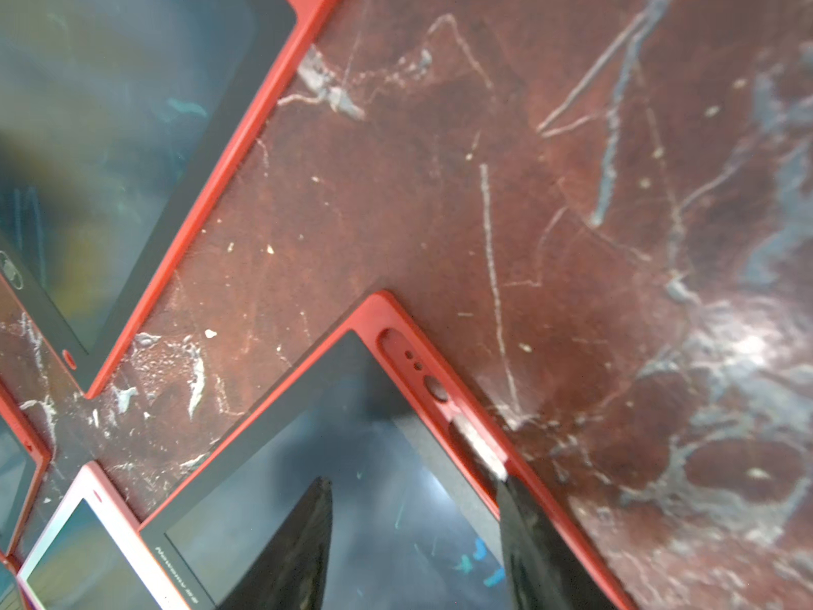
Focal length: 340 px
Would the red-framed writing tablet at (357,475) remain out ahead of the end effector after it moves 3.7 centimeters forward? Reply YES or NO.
NO
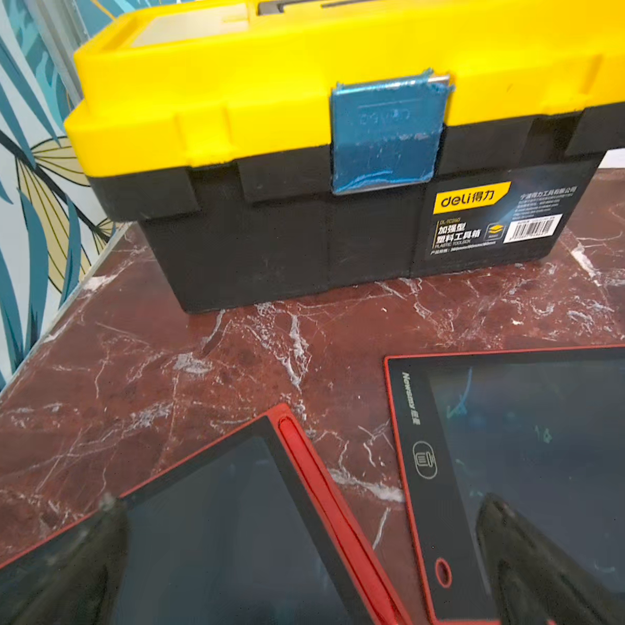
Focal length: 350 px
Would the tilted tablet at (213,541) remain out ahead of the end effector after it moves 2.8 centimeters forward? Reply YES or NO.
YES
